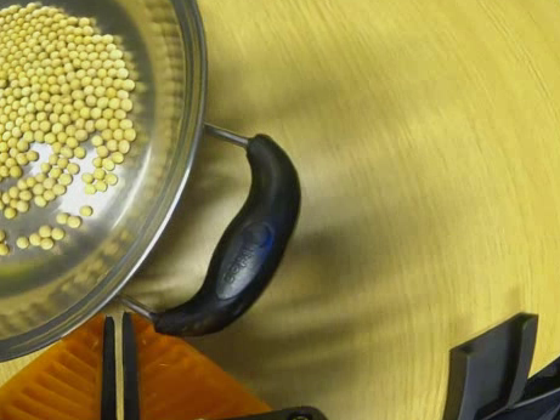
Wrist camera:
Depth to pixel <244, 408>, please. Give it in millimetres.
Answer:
94mm
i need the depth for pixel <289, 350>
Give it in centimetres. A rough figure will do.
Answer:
19cm
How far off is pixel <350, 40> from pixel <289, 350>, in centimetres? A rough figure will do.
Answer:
20cm
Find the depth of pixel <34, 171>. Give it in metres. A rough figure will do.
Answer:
0.17m
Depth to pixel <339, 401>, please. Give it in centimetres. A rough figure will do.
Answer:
19cm
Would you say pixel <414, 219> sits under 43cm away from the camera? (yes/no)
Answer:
yes
